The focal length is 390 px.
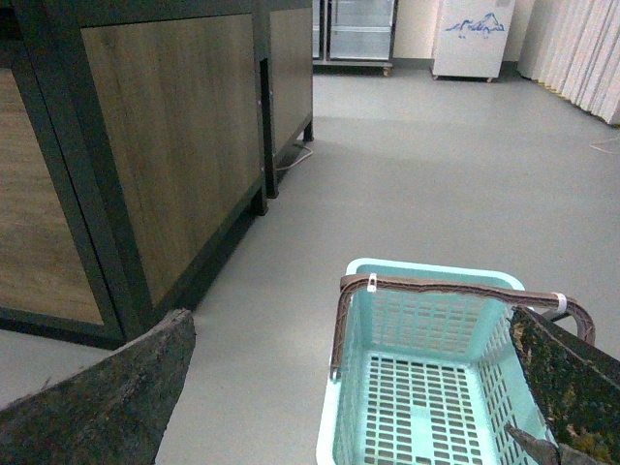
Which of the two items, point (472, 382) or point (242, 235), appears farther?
point (242, 235)

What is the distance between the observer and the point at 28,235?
2.121 ft

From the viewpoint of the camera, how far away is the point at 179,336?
0.090 metres

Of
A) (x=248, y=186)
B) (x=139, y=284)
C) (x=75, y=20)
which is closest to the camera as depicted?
(x=75, y=20)

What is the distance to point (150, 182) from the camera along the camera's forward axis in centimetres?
66.9

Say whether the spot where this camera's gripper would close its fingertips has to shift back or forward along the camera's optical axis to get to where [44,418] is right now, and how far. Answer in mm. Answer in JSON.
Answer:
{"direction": "back", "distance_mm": 39}

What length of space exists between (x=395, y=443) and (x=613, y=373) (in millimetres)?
614

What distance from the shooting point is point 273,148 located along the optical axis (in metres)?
1.319

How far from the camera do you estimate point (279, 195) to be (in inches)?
57.28

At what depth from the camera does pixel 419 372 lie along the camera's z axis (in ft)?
2.354

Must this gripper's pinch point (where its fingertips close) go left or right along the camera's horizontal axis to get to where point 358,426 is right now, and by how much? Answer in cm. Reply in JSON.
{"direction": "right", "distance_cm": 7.3}

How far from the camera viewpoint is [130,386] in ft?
0.237

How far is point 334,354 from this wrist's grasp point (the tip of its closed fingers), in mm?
411

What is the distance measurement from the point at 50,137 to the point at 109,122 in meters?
0.079

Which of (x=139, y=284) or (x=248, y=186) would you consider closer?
(x=139, y=284)

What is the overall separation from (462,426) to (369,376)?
0.171 m

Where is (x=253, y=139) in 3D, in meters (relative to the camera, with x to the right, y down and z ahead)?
(-0.167, -0.290, 1.149)

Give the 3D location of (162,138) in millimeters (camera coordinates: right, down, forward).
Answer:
(-263, -178, 689)

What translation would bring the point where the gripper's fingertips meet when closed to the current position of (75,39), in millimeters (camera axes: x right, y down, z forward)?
(-303, -270, 378)

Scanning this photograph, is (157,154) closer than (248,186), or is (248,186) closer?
(157,154)

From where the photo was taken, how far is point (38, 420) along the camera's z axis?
0.062 m

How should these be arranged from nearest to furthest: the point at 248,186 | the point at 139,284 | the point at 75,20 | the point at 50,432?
1. the point at 50,432
2. the point at 75,20
3. the point at 139,284
4. the point at 248,186

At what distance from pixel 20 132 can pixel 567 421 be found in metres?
0.680

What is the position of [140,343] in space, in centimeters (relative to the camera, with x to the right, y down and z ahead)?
(-3.6, 2.2, 8.2)

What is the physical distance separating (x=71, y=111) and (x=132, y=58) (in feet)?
0.499

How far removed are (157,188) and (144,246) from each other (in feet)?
0.349

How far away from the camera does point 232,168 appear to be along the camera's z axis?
1.015m
